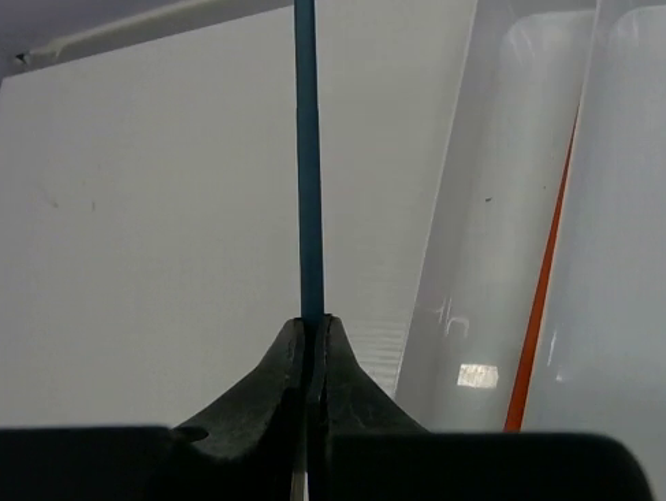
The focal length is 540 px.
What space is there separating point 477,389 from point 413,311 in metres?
0.046

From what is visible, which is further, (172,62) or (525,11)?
(172,62)

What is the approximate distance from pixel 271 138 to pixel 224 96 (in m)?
0.058

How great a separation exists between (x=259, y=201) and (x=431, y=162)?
112mm

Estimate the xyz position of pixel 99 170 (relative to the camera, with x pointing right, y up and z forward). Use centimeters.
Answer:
(-18.5, 6.3, 42.8)

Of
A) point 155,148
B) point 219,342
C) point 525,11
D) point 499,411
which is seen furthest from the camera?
point 155,148

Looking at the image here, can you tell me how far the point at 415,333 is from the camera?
25.2cm

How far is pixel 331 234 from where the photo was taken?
1.005ft

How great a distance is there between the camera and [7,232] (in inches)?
18.69

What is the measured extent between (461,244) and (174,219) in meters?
0.204

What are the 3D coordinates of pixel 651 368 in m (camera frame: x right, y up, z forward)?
(0.129, -0.048, 0.215)

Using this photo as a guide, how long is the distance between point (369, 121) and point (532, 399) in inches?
6.78

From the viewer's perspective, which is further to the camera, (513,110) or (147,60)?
(147,60)

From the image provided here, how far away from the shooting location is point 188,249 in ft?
1.178

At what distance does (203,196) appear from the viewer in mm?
363

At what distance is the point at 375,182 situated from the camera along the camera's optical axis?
300 millimetres

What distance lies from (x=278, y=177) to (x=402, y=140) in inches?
3.24

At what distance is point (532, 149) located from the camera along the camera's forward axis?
25.9 cm

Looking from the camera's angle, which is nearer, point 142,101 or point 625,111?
point 625,111

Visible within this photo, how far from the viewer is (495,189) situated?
0.262 metres

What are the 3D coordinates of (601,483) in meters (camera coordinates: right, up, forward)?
(0.016, -0.014, 0.031)

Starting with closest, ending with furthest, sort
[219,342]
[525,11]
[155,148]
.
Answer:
1. [525,11]
2. [219,342]
3. [155,148]

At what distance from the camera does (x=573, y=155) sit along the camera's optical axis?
0.817 ft
